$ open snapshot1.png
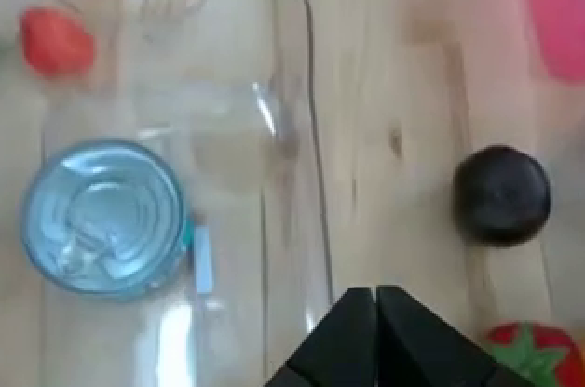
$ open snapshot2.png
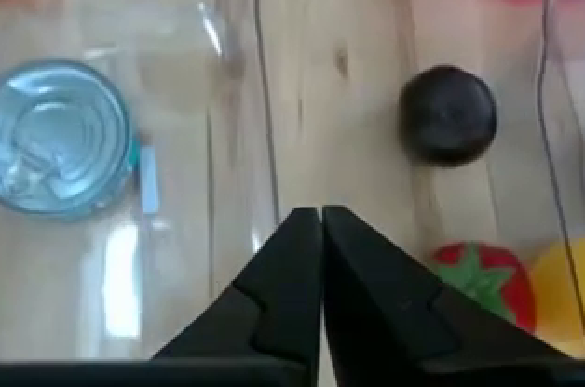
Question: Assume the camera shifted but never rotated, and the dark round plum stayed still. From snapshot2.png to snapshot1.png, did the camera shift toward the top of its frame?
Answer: Yes

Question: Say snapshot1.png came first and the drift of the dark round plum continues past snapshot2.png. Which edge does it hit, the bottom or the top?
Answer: The top

